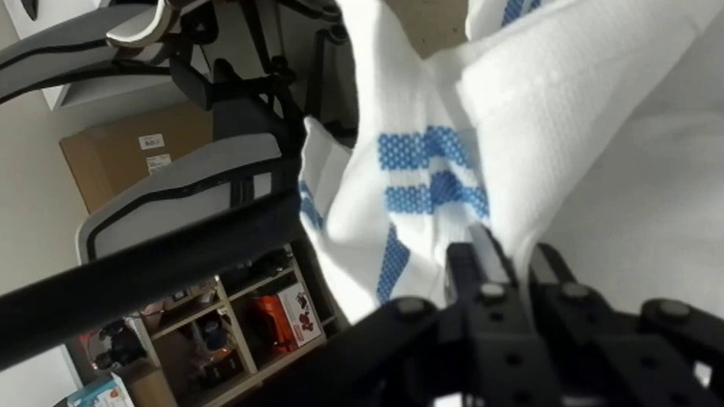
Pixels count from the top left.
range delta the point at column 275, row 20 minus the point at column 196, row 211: 1.8ft
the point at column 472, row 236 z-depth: 0.5ft
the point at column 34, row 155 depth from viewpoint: 7.8ft
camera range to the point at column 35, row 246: 7.7ft
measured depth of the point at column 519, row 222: 0.5ft
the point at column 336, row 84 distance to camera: 6.8ft
